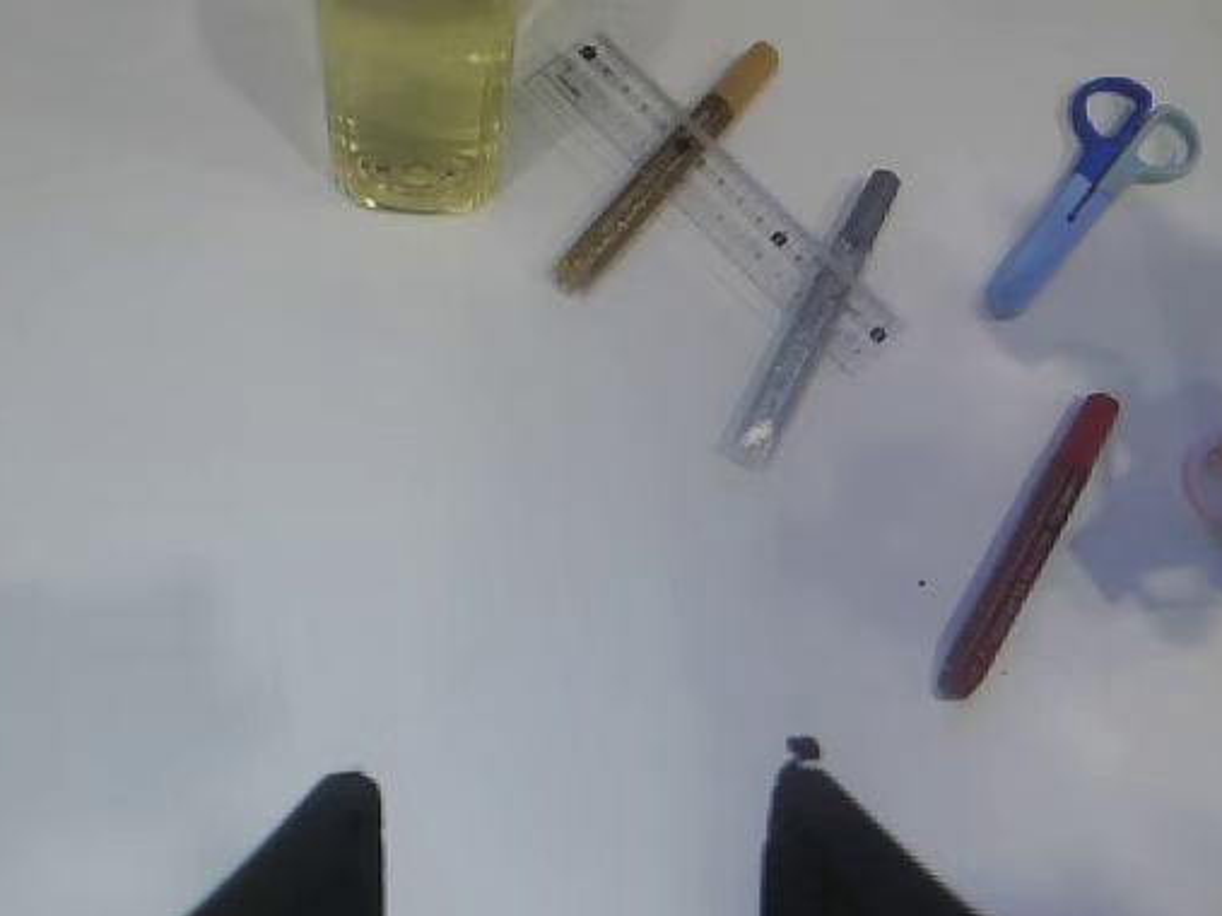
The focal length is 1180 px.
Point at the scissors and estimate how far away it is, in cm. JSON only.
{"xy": [1155, 143], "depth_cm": 47.7}
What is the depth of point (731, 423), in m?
0.42
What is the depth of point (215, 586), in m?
0.39
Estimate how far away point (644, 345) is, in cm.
42.8
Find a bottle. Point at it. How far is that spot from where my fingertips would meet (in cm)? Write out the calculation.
Where the fingertips would meet: at (576, 852), depth ≈ 12.0 cm
Bottle: at (415, 71), depth ≈ 35.7 cm
Ahead = object depth - fingertip depth = 35.7 - 12.0 = 23.7 cm
Right of the fingertips ≈ -4.4 cm
Down from the fingertips ≈ -17.2 cm
Straight-line distance = √(ahead² + right² + down²) = √(23.7² + (-4.4)² + (-17.2)²) = 29.6 cm
